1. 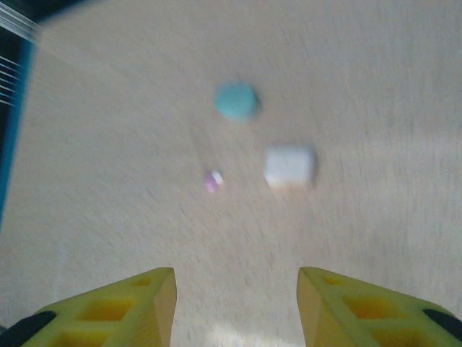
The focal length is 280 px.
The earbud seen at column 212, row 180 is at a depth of 377mm.
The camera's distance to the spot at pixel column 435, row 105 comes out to 277mm.
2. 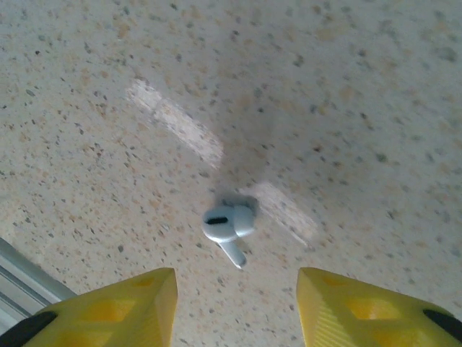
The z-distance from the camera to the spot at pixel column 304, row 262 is 129mm.
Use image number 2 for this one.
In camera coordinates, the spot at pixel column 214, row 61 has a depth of 104mm.
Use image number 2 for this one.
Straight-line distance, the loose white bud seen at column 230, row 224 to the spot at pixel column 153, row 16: 85mm.
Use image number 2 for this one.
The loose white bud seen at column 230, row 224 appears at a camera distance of 117mm.
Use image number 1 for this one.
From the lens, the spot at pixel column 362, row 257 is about 284mm away.
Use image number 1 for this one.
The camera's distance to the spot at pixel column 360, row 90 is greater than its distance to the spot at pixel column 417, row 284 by 55mm.
